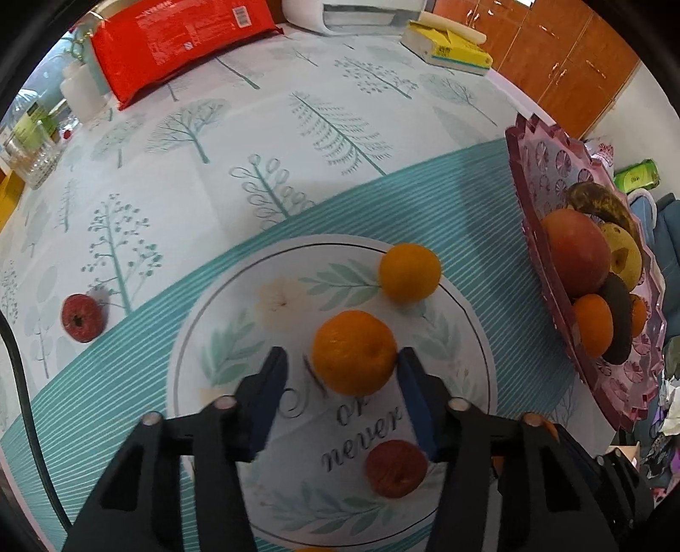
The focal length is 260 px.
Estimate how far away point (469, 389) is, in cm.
13.7
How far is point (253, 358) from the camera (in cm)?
13.3
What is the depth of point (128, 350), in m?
0.124
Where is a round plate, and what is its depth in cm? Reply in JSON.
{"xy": [308, 493], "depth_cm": 11.1}
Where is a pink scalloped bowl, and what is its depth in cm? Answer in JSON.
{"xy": [539, 167], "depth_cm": 16.3}
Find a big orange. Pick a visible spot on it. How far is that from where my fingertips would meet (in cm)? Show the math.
Where the fingertips would meet: at (337, 356), depth ≈ 13.1 cm
Big orange: at (355, 347), depth ≈ 10.6 cm
Ahead = object depth − fingertip depth = 10.6 − 13.1 = -2.5 cm
Right of the fingertips ≈ 0.7 cm
Down from the fingertips ≈ -1.0 cm
Total distance = √(ahead² + right² + down²) = √((-2.5)² + 0.7² + (-1.0)²) = 2.8 cm
